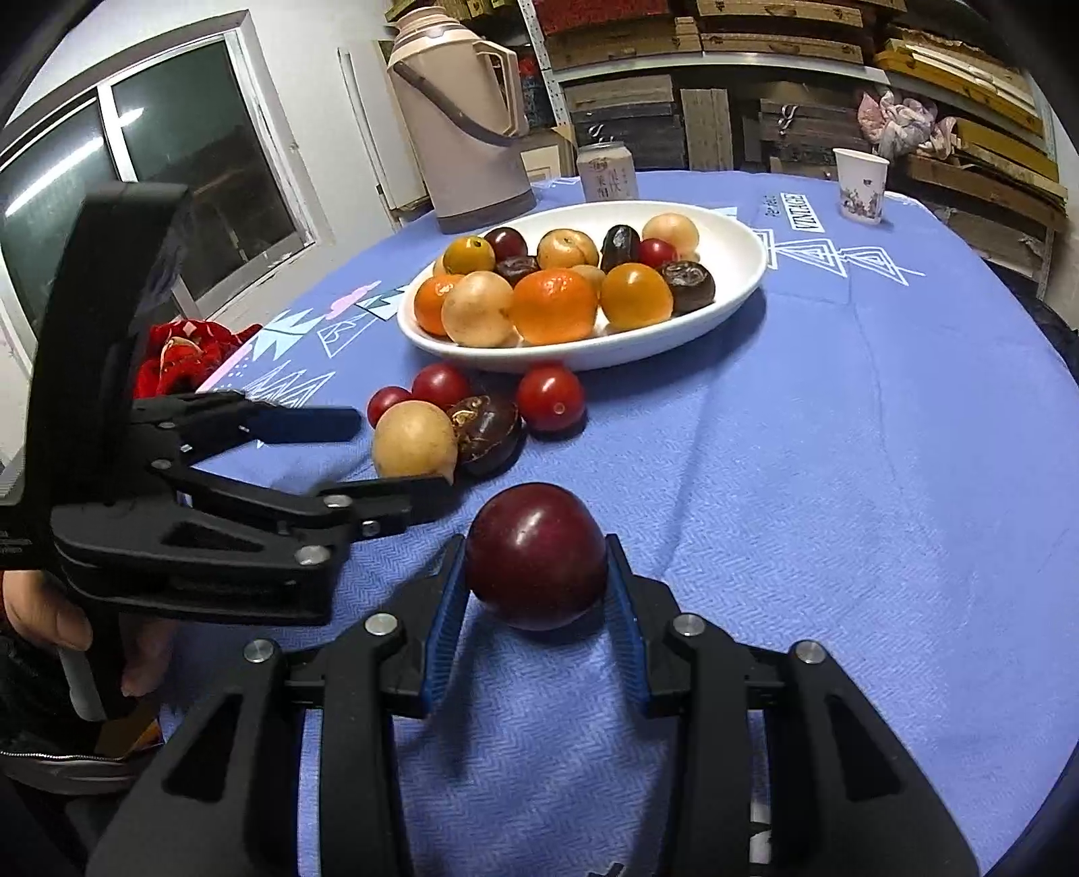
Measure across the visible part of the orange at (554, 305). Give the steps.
True size ≈ 4.6 cm
Opposite edges: (511, 311), (598, 301)
Size in pixels = √((598 − 511)² + (311 − 301)²) = 88 px
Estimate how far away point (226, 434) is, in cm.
13.8
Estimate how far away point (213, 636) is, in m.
0.141
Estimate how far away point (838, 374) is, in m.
0.167
